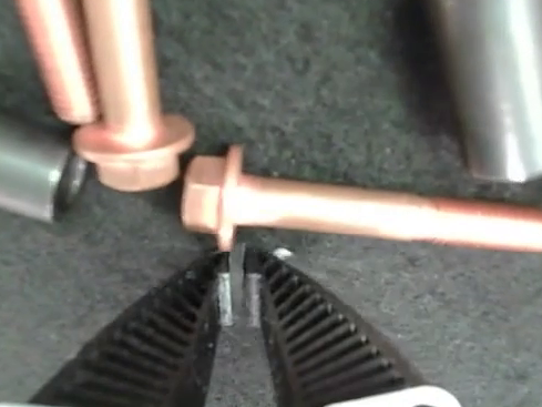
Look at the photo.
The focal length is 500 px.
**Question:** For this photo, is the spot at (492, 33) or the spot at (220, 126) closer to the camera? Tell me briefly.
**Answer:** Closer: the spot at (492, 33)

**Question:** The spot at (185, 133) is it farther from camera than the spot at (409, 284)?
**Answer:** no

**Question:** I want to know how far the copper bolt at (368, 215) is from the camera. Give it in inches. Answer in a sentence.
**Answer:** I'd say 5.0 inches.

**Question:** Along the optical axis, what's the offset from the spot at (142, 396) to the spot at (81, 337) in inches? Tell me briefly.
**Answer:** Just about 3.2 inches.

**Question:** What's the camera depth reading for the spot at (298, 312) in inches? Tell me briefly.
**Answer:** Roughly 4.3 inches from the viewpoint.

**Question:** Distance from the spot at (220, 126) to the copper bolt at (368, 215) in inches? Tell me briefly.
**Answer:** Looks like 1.7 inches.

